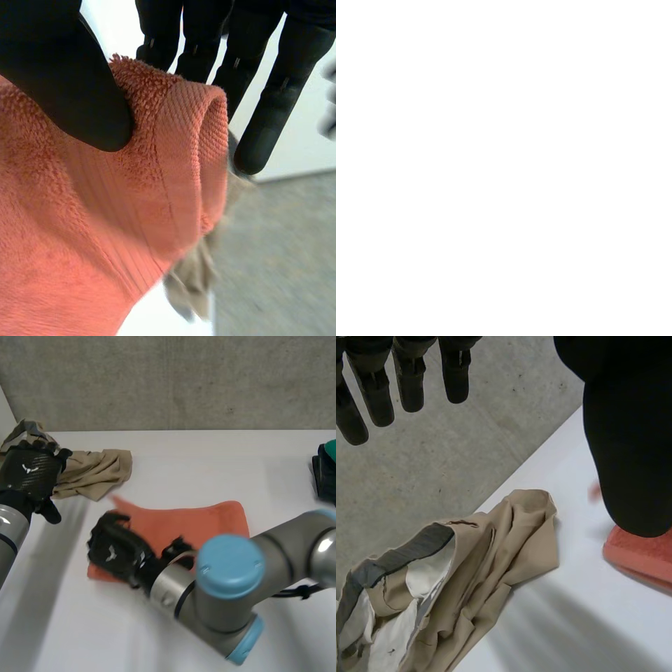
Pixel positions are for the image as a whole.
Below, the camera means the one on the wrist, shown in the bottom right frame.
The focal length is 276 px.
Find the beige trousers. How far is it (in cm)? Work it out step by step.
Position in the image: (506, 554)
Edge pixels: (415, 534), (475, 645)
Size in pixels = sqrt((475 - 415)**2 + (645 - 534)**2) = 126 px
Real size ~ 14.9 cm
Distance = focal length * real size / size in pixels = 276 * 14.9 / 126 = 32.6 cm
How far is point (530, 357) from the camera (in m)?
0.684
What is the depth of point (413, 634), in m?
0.293
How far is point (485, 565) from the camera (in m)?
0.345
